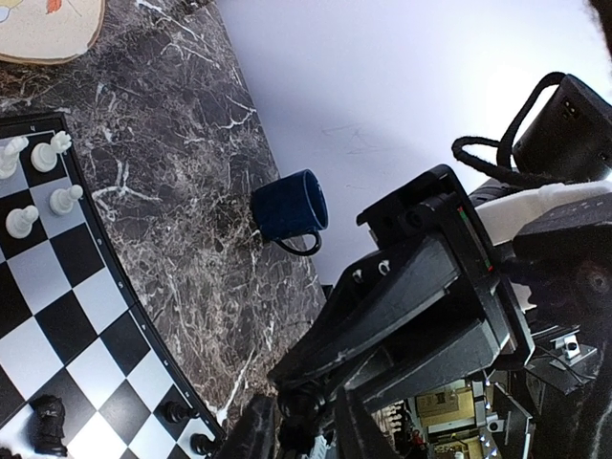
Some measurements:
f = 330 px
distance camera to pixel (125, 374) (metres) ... 0.173
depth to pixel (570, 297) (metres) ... 0.072
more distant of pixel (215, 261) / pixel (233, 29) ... pixel (233, 29)
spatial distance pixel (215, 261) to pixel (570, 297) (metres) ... 0.314
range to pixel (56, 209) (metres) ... 0.154
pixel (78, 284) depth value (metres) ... 0.162
